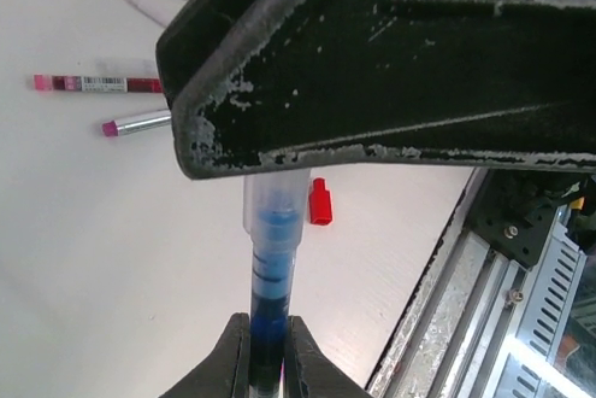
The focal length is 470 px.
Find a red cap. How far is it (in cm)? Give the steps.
Pixel: (322, 202)
Endpoints: (320, 177), (320, 224)
Apparent span = 224 - 177 = 47 px
Actual span ≈ 3.6 cm
Depth = focal length · actual span / apparent span = 470 · 3.6 / 47 = 36.0 cm
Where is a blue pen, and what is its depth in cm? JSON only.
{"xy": [269, 339], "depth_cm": 12.2}
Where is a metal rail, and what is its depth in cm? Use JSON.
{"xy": [461, 327], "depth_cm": 35.8}
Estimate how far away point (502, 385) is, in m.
0.352
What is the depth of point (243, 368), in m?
0.101
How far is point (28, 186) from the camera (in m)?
0.289
